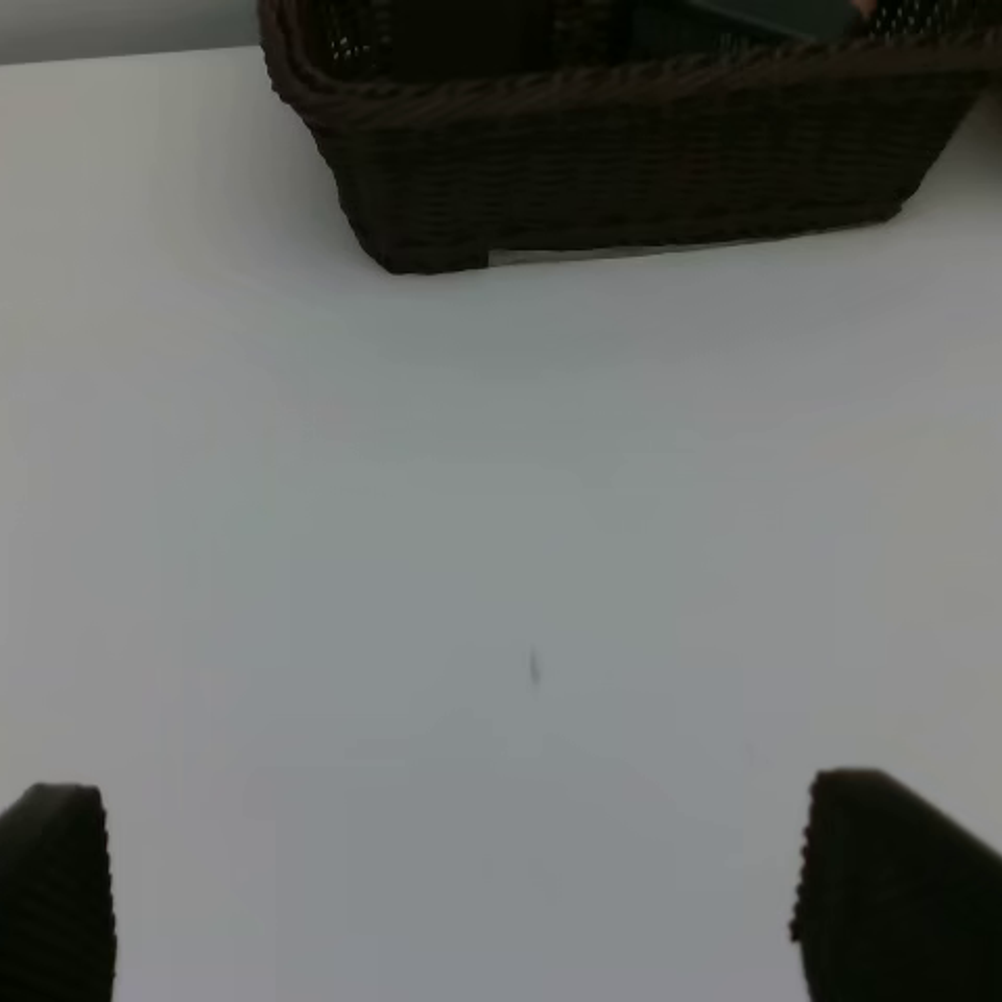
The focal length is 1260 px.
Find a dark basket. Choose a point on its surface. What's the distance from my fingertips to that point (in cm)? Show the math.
Where the fingertips would meet: at (454, 818), depth: about 12.4 cm
Dark basket: at (769, 140), depth: about 48.5 cm
Forward = object depth - fingertip depth = 48.5 - 12.4 = 36.1 cm
Right of the fingertips: about 13.0 cm
Down from the fingertips: about -17.1 cm
Straight-line distance = sqrt(forward^2 + right^2 + down^2) = sqrt(36.1^2 + 13.0^2 + (-17.1)^2) = 42.0 cm
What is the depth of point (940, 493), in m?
0.454
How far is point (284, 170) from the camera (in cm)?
55.8
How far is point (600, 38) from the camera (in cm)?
57.6
